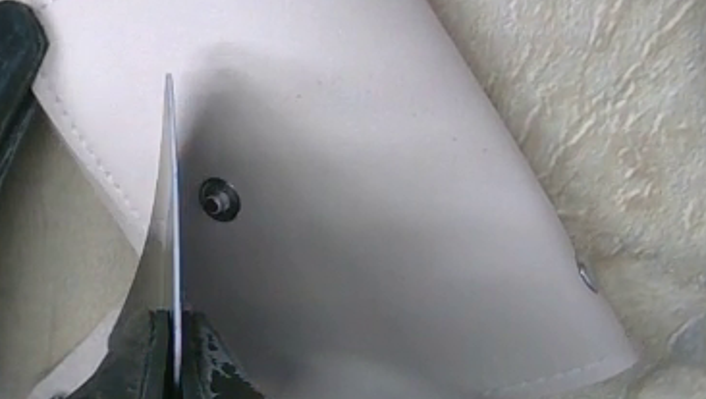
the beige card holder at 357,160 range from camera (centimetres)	15
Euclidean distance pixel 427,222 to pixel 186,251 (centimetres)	4
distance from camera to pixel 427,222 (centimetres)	15
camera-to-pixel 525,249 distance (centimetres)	15
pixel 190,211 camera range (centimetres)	15
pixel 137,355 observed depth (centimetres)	11
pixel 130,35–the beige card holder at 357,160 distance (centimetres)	5
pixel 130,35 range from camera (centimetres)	15
